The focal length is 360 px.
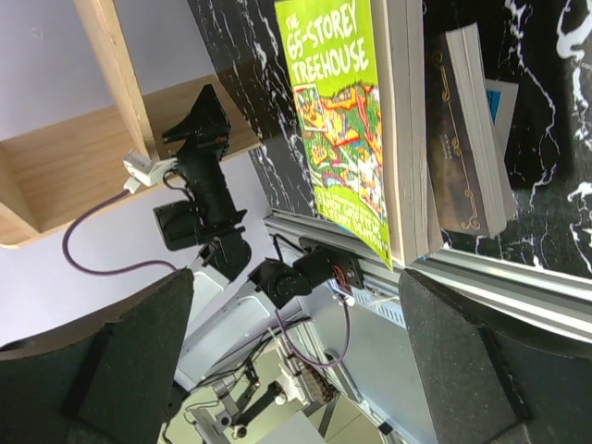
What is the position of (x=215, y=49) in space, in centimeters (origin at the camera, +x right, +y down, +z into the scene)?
(-16.7, -34.9, 71.1)

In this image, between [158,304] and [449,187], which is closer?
[158,304]

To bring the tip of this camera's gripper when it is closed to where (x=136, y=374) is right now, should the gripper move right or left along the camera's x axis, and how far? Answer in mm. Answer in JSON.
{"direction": "left", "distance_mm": 42}

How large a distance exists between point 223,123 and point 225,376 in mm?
689

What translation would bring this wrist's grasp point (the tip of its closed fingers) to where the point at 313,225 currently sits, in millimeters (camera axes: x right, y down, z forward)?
(29, -21, 580)

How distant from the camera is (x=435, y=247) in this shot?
0.307 meters

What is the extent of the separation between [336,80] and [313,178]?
119 millimetres

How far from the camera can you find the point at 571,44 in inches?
8.87

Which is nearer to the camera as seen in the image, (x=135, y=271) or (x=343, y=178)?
(x=343, y=178)

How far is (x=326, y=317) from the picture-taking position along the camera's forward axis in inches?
34.57

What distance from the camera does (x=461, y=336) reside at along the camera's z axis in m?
0.092

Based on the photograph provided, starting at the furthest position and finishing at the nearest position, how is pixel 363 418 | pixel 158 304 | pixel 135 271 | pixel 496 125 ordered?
1. pixel 363 418
2. pixel 135 271
3. pixel 496 125
4. pixel 158 304

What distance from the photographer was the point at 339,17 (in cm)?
22.1

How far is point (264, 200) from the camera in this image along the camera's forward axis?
0.947 meters

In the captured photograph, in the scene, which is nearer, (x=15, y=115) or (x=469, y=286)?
(x=469, y=286)

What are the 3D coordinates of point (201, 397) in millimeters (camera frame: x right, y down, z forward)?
(-270, 470, 987)

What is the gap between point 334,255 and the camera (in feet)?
2.128

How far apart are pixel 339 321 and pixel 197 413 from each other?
474mm

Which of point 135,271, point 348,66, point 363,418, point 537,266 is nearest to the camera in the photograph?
point 348,66

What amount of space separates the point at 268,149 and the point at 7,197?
424 millimetres

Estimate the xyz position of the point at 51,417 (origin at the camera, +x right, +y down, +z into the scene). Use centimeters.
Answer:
(-4.5, 3.5, 6.5)

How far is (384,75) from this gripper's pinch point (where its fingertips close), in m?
0.136

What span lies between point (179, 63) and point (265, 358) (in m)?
1.241

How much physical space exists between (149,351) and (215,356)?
530 mm

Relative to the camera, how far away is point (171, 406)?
54.9 centimetres

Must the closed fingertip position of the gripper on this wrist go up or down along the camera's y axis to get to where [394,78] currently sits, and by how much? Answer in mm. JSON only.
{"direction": "up", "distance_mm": 107}

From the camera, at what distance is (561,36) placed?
0.745ft
